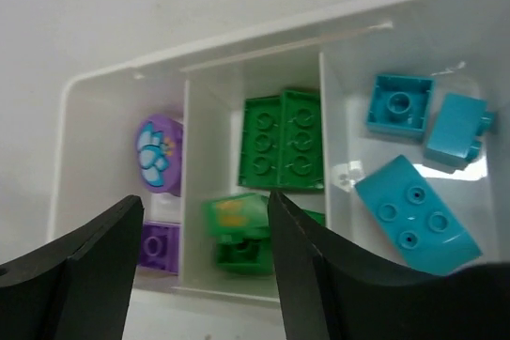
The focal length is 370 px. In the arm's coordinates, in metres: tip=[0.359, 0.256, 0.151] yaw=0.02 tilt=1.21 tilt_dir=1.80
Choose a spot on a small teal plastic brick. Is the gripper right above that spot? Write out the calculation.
Small teal plastic brick: at (434, 244)
Where the gripper would land: (299, 224)
Error right in the picture ≈ 0.078 m
Error up in the picture ≈ -0.018 m
Picture right, in the arm's axes = (cos(yaw), sin(yaw)) = (cos(0.02), sin(0.02)) = (1.000, 0.020)
Picture up, in the arm's axes = (-sin(yaw), cos(yaw)) = (-0.020, 1.000)
Move = error right · picture right + error up · picture up = 0.078 · (1.000, 0.020) + (-0.018) · (-0.020, 1.000) = (0.078, -0.016) m
New position = tip + move = (0.359, 0.256) + (0.078, -0.016) = (0.437, 0.240) m
Distance to move = √(0.078² + (-0.016)²) = 0.080 m
Lined up (within 0.02 m)? 0.080 ≥ 0.02, so no
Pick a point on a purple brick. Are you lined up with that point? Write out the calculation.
Purple brick: at (158, 254)
Where the gripper would land: (299, 224)
Error right in the picture ≈ -0.085 m
Error up in the picture ≈ -0.018 m
Picture right, in the arm's axes = (cos(yaw), sin(yaw)) = (cos(0.02), sin(0.02)) = (1.000, 0.020)
Picture up, in the arm's axes = (-sin(yaw), cos(yaw)) = (-0.020, 1.000)
Move = error right · picture right + error up · picture up = -0.085 · (1.000, 0.020) + (-0.018) · (-0.020, 1.000) = (-0.085, -0.020) m
New position = tip + move = (0.359, 0.256) + (-0.085, -0.020) = (0.274, 0.236) m
Distance to move = √((-0.085)² + (-0.020)²) = 0.087 m
Lined up (within 0.02 m)? 0.087 ≥ 0.02, so no
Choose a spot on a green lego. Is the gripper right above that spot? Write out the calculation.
Green lego: at (258, 162)
Where the gripper would land: (299, 224)
Error right in the picture ≈ -0.020 m
Error up in the picture ≈ 0.041 m
Picture right, in the arm's axes = (cos(yaw), sin(yaw)) = (cos(0.02), sin(0.02)) = (1.000, 0.020)
Picture up, in the arm's axes = (-sin(yaw), cos(yaw)) = (-0.020, 1.000)
Move = error right · picture right + error up · picture up = -0.020 · (1.000, 0.020) + 0.041 · (-0.020, 1.000) = (-0.021, 0.041) m
New position = tip + move = (0.359, 0.256) + (-0.021, 0.041) = (0.338, 0.297) m
Distance to move = √((-0.021)² + 0.041²) = 0.046 m
Lined up (within 0.02 m)? 0.046 ≥ 0.02, so no
